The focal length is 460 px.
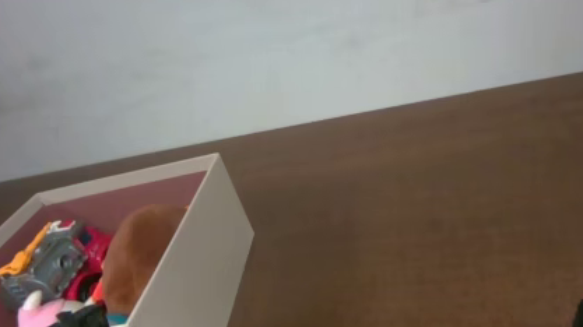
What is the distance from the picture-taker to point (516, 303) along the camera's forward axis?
28.6 centimetres

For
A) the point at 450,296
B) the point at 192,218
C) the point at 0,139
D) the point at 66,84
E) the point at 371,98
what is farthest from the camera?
the point at 0,139

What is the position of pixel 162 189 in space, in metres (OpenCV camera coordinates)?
(-0.119, 0.024, 0.435)

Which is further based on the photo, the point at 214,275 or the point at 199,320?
the point at 214,275

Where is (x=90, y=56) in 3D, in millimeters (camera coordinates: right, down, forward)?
(-288, -154, 677)

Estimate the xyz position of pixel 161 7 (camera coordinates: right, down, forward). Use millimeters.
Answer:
(-172, -209, 622)

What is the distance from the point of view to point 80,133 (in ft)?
2.453

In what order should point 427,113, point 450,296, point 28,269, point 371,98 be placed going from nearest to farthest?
point 450,296 < point 28,269 < point 427,113 < point 371,98

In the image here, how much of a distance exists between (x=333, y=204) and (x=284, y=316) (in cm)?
14.1

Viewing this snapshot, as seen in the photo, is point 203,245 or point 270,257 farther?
point 270,257

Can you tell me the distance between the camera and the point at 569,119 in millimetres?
459

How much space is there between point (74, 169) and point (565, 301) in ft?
2.376

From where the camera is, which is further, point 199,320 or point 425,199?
point 425,199

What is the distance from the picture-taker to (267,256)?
415 mm

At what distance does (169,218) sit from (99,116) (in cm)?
43.1

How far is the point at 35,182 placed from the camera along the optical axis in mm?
770

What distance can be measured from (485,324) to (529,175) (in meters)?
0.177

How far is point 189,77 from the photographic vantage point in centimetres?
66.5

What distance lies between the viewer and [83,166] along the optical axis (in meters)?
0.768

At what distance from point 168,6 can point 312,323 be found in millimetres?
471

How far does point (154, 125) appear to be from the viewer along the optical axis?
715 millimetres

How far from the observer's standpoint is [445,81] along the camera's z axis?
1.952ft

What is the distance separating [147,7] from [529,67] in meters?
0.512
